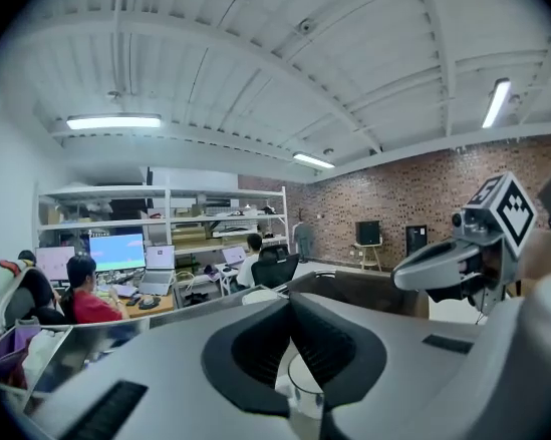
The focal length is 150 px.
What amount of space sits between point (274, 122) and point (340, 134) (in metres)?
1.31

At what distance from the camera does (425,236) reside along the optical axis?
189.0 cm

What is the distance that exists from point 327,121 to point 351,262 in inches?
126.69

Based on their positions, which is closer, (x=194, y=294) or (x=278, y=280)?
(x=278, y=280)

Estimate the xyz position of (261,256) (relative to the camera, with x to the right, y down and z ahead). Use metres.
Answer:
(-0.130, 0.330, 1.351)

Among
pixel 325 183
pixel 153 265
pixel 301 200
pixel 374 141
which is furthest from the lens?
pixel 301 200

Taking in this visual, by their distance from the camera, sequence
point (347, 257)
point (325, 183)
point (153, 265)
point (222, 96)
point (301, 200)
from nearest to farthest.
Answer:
point (153, 265) → point (222, 96) → point (347, 257) → point (325, 183) → point (301, 200)

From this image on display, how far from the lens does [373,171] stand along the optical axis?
9.571 feet

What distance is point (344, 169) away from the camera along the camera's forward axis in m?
3.45

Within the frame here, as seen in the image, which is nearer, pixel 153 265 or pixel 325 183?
pixel 153 265

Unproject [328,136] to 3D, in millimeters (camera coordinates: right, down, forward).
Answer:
(1007, -1626, 2594)

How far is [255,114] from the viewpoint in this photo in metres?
1.94

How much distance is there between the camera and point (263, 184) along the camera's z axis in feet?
18.85

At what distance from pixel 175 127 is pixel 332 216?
3.92 metres

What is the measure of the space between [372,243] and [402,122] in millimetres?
2372

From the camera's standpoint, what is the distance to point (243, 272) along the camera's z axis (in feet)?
5.04

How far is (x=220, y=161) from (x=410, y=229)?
12.482 feet

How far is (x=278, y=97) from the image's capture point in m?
1.62

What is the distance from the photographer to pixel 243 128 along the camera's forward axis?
225.3 centimetres

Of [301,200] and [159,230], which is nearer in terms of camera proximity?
[159,230]

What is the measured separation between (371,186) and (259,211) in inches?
100.95

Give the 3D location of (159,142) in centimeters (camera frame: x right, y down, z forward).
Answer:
(-199.8, -131.1, 208.4)

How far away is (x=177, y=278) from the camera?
1.72m
